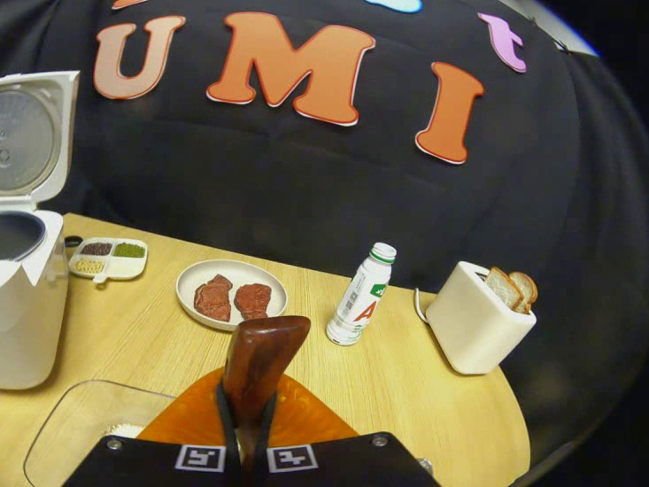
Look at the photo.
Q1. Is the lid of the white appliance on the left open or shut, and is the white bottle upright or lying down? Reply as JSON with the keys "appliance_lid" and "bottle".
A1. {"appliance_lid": "open", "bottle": "upright"}

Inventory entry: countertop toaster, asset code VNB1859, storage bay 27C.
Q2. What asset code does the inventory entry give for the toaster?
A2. The asset code given for the toaster is VNB1859.

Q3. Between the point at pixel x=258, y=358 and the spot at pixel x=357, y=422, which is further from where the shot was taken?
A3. spot at pixel x=357, y=422

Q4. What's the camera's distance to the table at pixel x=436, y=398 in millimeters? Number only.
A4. 372

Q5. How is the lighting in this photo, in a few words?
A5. Bright table, dark backdrop and corners

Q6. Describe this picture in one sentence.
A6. A wooden table in front of a black cloth with large letters on it holds a white appliance with its lid up, a divided dish, a plate of meat-like pieces, a white bottle and a toaster with bread, with a gripper in the foreground.

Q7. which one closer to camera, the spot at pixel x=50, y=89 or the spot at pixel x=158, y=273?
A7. spot at pixel x=50, y=89

